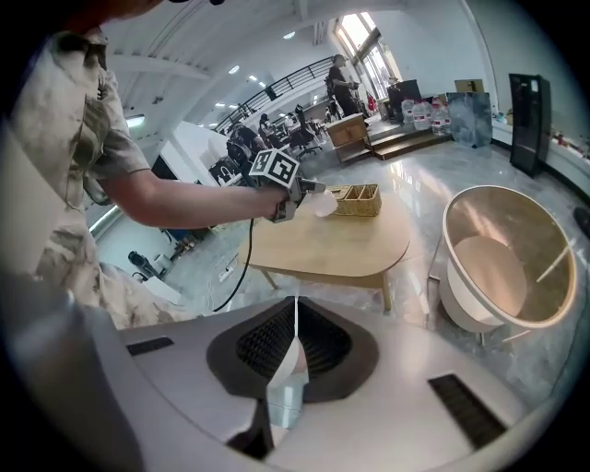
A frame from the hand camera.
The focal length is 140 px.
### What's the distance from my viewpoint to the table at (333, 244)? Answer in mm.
Approximately 623 millimeters.

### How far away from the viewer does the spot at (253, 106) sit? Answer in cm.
Approximately 584.2 centimeters.

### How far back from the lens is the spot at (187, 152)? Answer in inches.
Approximately 107.8 inches.

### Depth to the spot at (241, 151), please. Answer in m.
Approximately 2.032 meters.

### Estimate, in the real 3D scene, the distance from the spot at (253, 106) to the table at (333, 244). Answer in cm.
Approximately 886.1 centimeters.

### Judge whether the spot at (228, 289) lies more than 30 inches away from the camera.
Yes.

